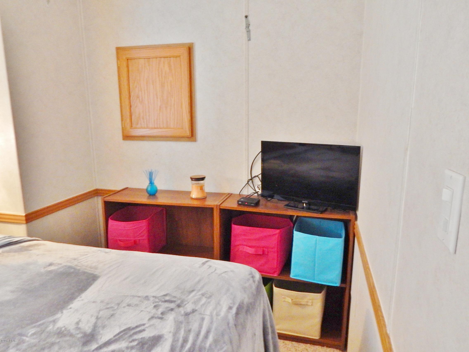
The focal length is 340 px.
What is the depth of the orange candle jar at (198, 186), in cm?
212.6
